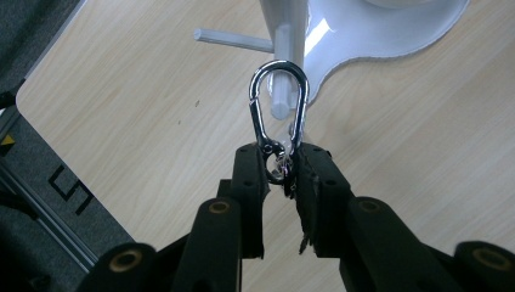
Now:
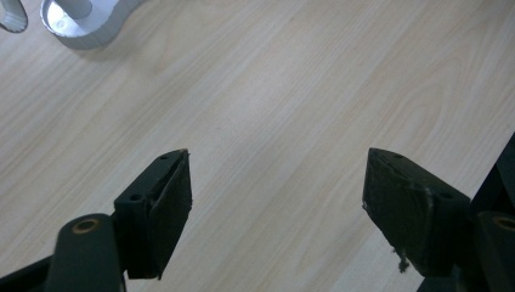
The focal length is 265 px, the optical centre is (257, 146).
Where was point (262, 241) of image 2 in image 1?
hidden
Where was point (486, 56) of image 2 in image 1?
out of view
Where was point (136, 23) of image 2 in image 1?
[329, 90]
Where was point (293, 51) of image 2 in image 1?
[451, 124]
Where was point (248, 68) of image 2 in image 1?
[414, 135]
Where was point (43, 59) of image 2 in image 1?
[264, 114]
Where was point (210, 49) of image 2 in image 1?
[386, 117]
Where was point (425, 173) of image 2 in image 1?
on the gripper
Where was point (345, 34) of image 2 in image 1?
[498, 112]
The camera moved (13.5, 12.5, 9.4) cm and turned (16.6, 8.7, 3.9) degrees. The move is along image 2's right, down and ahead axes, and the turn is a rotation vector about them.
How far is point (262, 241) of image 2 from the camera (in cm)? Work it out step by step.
Same point in image 1: hidden, so can't triangulate
Estimated depth ≈ 17.6 cm
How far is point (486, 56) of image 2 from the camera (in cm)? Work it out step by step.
Same point in image 1: out of view, so can't triangulate
Estimated depth ≈ 20.7 cm
